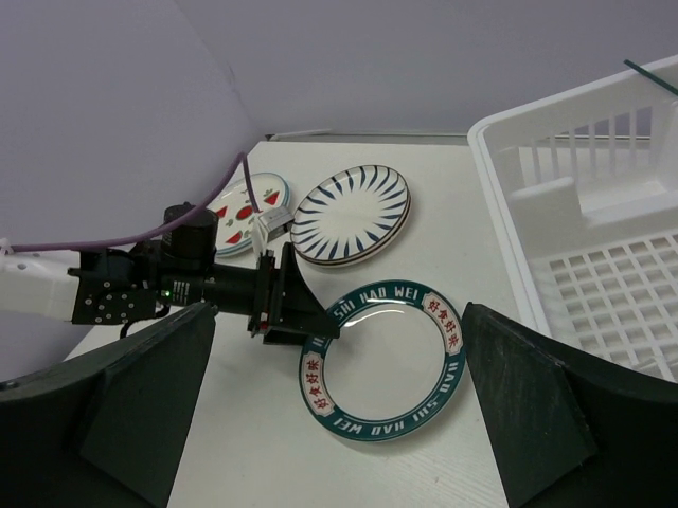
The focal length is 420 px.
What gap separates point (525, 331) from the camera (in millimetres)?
109

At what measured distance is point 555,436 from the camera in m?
0.083

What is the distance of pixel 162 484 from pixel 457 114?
0.697 meters

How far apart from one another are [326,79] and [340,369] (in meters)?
0.552

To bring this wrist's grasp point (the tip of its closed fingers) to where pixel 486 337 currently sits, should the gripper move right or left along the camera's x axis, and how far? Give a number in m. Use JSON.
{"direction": "right", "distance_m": 0.045}

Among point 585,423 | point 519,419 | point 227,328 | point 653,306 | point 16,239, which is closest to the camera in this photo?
point 585,423

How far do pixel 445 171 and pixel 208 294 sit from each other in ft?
1.355

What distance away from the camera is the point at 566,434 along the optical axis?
0.262 feet

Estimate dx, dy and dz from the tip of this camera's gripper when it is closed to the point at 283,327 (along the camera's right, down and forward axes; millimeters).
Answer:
(-55, 59, 295)

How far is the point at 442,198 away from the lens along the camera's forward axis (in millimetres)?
615

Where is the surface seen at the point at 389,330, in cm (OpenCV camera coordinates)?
(6.5, 9.4, 50.0)

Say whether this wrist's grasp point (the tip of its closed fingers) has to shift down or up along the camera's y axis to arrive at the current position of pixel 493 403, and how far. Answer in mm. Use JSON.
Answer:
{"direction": "down", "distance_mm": 22}

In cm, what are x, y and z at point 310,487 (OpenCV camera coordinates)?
(-2.5, 23.9, 42.0)

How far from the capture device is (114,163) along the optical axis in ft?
2.618

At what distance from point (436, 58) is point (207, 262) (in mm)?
462

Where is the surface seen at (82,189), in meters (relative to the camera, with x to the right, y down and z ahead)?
(-0.467, -0.115, 0.763)

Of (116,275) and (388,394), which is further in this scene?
(388,394)

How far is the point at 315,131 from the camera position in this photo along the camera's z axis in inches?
36.65

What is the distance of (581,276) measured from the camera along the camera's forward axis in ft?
1.458

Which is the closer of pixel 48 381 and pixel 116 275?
pixel 48 381

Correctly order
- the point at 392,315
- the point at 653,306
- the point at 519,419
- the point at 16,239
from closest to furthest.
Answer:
1. the point at 519,419
2. the point at 653,306
3. the point at 392,315
4. the point at 16,239

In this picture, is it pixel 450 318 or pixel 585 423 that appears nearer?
pixel 585 423

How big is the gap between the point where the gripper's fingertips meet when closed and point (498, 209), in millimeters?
269

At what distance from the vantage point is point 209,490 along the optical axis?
46.5 cm

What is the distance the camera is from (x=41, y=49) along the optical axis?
679 mm

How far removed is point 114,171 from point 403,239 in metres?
0.578

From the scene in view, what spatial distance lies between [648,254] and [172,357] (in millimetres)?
478
